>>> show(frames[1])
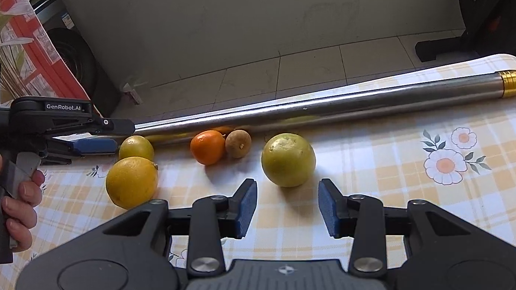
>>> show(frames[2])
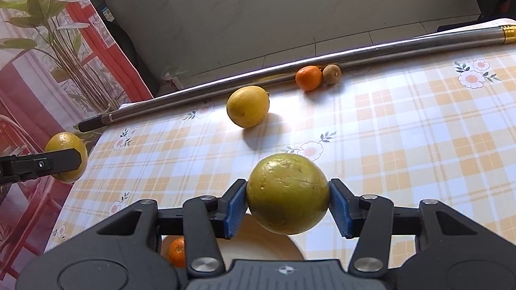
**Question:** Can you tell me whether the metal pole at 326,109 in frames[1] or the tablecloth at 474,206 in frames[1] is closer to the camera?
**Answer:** tablecloth

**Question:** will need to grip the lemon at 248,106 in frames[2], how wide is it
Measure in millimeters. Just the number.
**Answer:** 62

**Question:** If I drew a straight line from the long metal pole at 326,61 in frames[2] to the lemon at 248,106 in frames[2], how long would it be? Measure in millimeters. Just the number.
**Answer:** 140

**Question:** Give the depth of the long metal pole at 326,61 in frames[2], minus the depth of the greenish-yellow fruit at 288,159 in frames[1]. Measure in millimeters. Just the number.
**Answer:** 188

